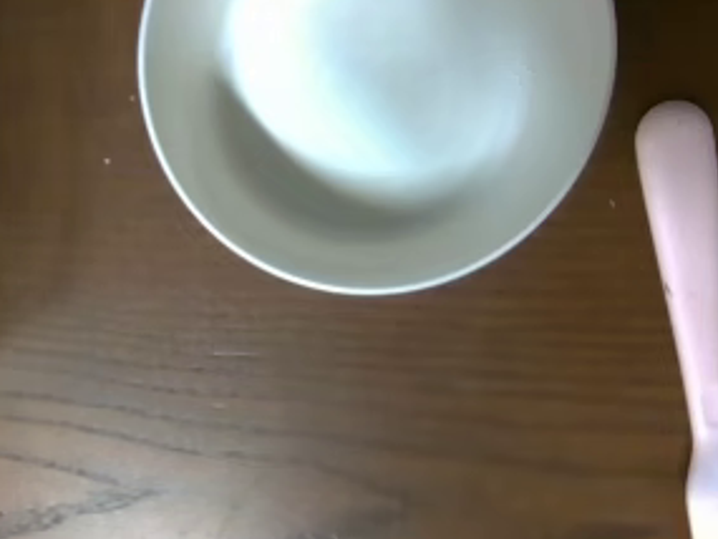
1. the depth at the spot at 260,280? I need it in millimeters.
261 mm
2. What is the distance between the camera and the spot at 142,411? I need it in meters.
0.262 m
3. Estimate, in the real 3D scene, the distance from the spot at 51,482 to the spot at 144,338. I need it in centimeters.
6.0 cm
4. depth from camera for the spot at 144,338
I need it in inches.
10.3 in
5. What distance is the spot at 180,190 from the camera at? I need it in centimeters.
21.0 cm
